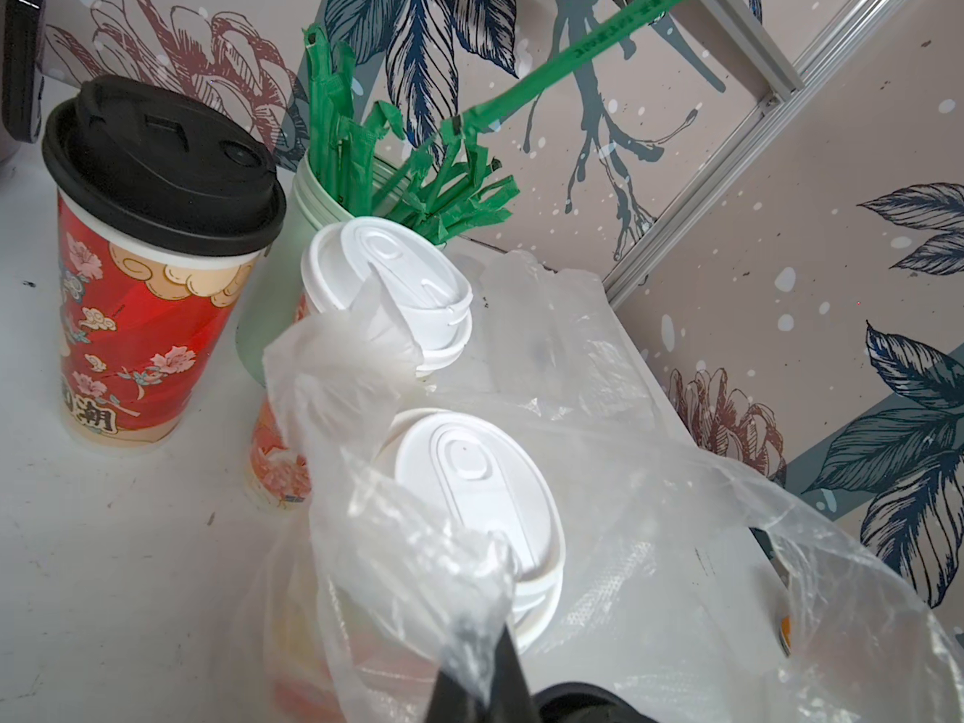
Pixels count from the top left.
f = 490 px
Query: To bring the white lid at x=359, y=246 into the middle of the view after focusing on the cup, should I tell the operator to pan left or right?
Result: Right.
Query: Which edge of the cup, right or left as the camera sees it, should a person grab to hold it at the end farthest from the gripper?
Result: Left.
